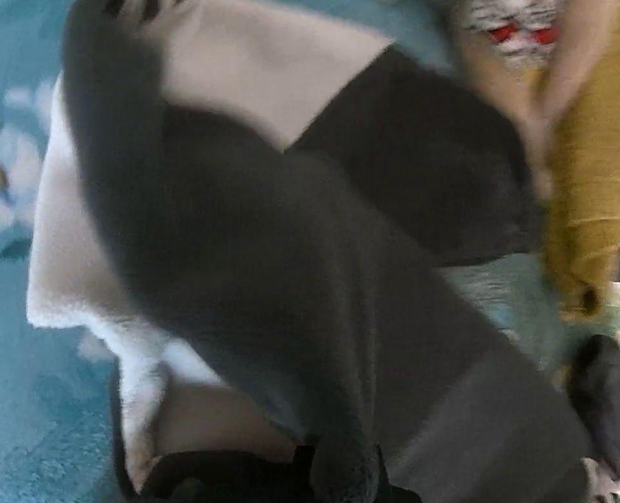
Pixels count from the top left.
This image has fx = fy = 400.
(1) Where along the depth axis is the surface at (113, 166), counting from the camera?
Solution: 122 millimeters
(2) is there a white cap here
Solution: nope
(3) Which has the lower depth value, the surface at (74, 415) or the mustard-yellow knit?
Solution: the surface at (74, 415)
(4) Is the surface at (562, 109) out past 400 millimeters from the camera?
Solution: nope
